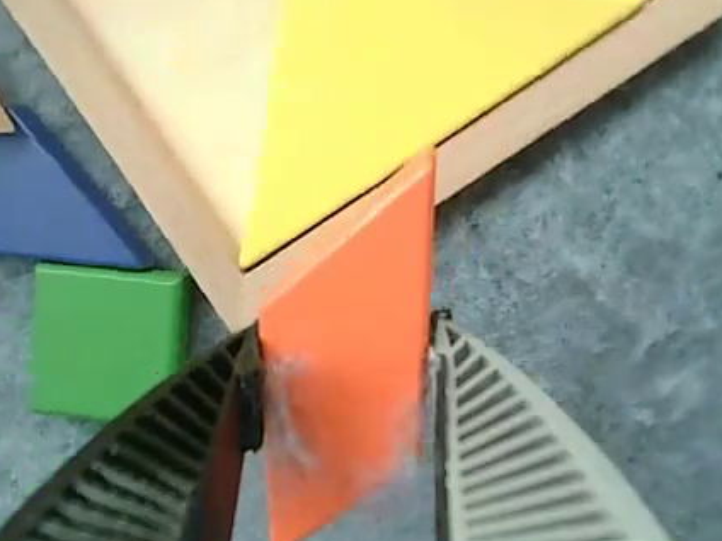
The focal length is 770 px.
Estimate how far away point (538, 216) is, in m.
0.162
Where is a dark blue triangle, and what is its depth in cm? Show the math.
Pixel: (12, 194)
Edges: (14, 254), (30, 110)
Span in the image = sqrt((30 - 14)^2 + (254 - 110)^2) = 145 px
Actual span: about 3.3 cm
Distance from the camera = focal length * actual span / span in the image = 770 * 3.3 / 145 = 17.5 cm
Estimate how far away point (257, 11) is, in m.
0.164
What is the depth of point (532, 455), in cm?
9.3
